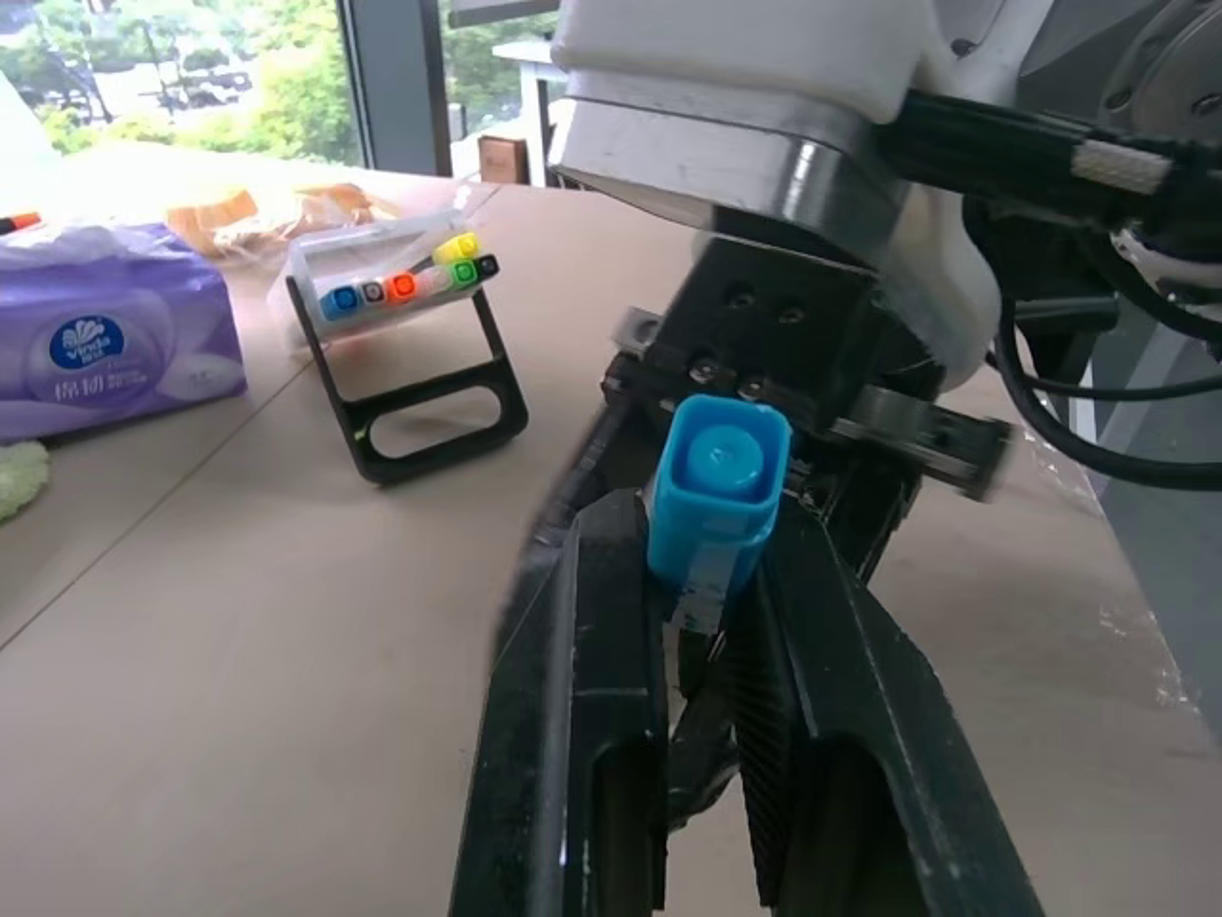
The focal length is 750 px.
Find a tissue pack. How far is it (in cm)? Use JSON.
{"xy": [117, 316], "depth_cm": 30.5}
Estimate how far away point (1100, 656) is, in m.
0.248
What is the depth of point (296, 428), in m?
0.339
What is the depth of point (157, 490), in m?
0.302
